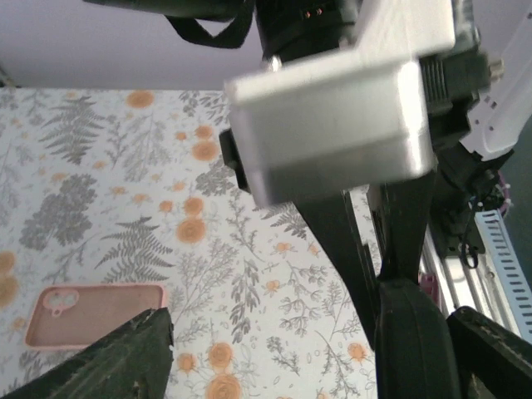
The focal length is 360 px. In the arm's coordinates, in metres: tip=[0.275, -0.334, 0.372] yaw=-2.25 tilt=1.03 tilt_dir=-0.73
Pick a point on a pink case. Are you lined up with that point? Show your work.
Pink case: pixel (96, 314)
Spot straight below the gripper: below the picture
Offset right in the picture ≈ -0.228 m
Offset up in the picture ≈ 0.103 m
Picture right, in the arm's axes = (cos(yaw), sin(yaw)) = (cos(-2.25), sin(-2.25)) = (-0.628, -0.778)
Picture up, in the arm's axes = (-sin(yaw), cos(yaw)) = (0.778, -0.628)
Move = offset right × picture right + offset up × picture up = -0.228 × (-0.628, -0.778) + 0.103 × (0.778, -0.628) = (0.223, 0.113) m
Target = tip + move = (0.275, -0.334) + (0.223, 0.113) = (0.498, -0.221) m
Length of the move = √(0.223² + 0.113²) = 0.250 m
Lined up (within 0.02 m)? 0.250 ≥ 0.02, so no
